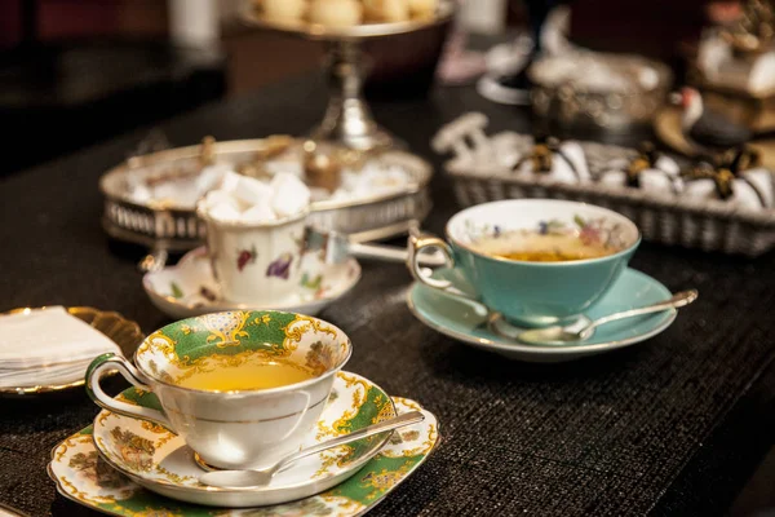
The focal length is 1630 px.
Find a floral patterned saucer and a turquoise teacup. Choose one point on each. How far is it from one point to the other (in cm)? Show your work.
Floral patterned saucer: pixel (331, 502), depth ≈ 76.7 cm
Turquoise teacup: pixel (531, 277), depth ≈ 92.5 cm
Difference across the image ≈ 15.0 cm
Depth difference = 92.5 - 76.7 = 15.8 cm
Distance = √(difference across the image² + depth difference²) = √(15.0² + 15.8²) = 21.8 cm
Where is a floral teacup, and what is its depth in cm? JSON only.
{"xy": [231, 410], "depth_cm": 74.7}
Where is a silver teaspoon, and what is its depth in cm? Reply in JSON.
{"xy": [287, 460], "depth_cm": 77.6}
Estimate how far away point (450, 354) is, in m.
0.979
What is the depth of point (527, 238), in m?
1.012
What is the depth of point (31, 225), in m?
1.214
